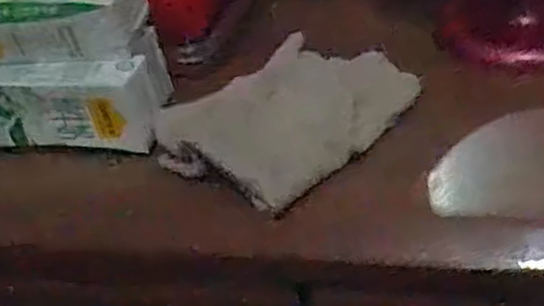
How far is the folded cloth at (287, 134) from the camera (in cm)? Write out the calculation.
Edges: (179, 174), (384, 54)
True size ≈ 14.3 cm
Size in pixels = √((384 − 179)² + (174 − 54)²) = 238 px
Focal length ≈ 750 px
Depth = focal length × true size / size in pixels = 750 × 14.3 / 238 = 45.1 cm
